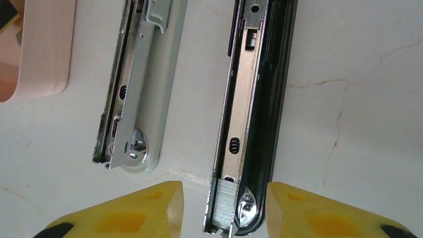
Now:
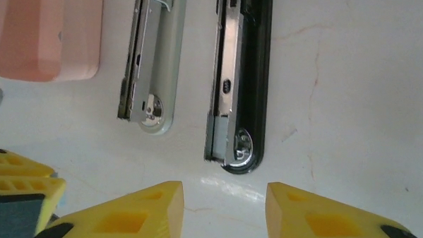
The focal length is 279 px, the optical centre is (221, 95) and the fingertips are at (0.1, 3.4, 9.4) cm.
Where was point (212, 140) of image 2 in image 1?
[212, 206]
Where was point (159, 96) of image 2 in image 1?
[144, 132]
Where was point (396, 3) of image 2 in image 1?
out of view
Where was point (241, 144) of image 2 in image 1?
[244, 204]
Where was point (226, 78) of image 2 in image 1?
[234, 135]
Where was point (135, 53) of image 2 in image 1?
[119, 82]
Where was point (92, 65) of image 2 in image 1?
[59, 80]
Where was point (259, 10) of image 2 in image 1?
[277, 54]
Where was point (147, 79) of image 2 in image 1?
[132, 116]
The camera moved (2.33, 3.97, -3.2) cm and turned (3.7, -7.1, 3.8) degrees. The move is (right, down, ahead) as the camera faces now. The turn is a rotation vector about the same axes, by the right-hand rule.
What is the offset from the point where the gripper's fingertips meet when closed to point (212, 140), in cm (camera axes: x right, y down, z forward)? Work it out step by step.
Match in image 1: (212, 206)
Lens distortion: small
Corrected for the turn = (212, 206) rotated by (-3.7, 7.1, -3.8) degrees = (255, 227)
Shift in y = 227 - 140 = 87 px
Pixels from centre = 227 - 95 = 132 px
Depth = (focal length * move down - pixels from centre * move ahead) / shift = (279 * 3.97 - 132 * (-3.2)) / 87 = (1107.63 - (-422.4)) / 87 = 1530.03 / 87 = 17.6 cm
Right of the camera = (x - centre x) * depth / focal length = (212 - 221) * 17.6 / 279 = -0.6 cm
Down from the camera = (y - centre y) * depth / focal length = (140 - 95) * 17.6 / 279 = 2.8 cm
Offset = (right, down, depth) - fingertips = (-0.6, 2.8, 17.6) - (0.1, 3.4, 9.4) = (-0.7, -0.6, 8.2) cm
Between the fingers? no
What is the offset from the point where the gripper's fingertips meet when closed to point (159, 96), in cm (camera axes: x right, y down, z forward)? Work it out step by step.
Match in image 1: (144, 132)
Lens distortion: small
Corrected for the turn = (144, 132) rotated by (-3.7, 7.1, -3.8) degrees = (183, 153)
Shift in y = 153 - 96 = 57 px
Pixels from centre = 153 - 95 = 58 px
Depth = (focal length * move down - pixels from centre * move ahead) / shift = (279 * 3.97 - 58 * (-3.2)) / 57 = (1107.63 - (-185.6)) / 57 = 1293.23 / 57 = 22.7 cm
Right of the camera = (x - centre x) * depth / focal length = (159 - 221) * 22.7 / 279 = -5.0 cm
Down from the camera = (y - centre y) * depth / focal length = (96 - 95) * 22.7 / 279 = 0.1 cm
Offset = (right, down, depth) - fingertips = (-5.0, 0.1, 22.7) - (0.1, 3.4, 9.4) = (-5.1, -3.3, 13.3) cm
Between the fingers? no
